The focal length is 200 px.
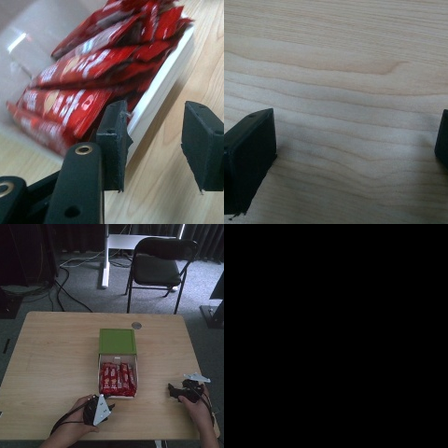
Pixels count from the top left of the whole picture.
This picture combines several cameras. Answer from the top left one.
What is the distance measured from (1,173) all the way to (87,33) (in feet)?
0.57

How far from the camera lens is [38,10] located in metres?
0.21

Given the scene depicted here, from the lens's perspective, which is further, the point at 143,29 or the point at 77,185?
the point at 143,29

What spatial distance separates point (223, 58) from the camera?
0.18 meters

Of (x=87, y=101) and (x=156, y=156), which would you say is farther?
(x=156, y=156)

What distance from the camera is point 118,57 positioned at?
0.12 m

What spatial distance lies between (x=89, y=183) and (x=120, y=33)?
0.10 m

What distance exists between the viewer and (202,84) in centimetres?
17.5

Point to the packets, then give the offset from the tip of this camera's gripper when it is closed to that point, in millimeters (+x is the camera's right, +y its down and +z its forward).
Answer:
(92,65), offset (-35, -34, 8)

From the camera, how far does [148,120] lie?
0.427ft

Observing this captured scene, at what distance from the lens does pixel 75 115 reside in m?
0.11

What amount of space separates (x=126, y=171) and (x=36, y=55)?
148 mm

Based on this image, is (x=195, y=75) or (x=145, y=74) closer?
(x=145, y=74)

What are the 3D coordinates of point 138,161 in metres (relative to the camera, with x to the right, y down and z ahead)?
(0.022, 0.041, 0.163)

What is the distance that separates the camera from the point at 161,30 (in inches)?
4.91

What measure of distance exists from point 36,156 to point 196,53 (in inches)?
7.74

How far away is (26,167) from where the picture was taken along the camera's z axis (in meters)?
0.22

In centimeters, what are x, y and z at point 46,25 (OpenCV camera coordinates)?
(-6.7, -9.0, 21.9)
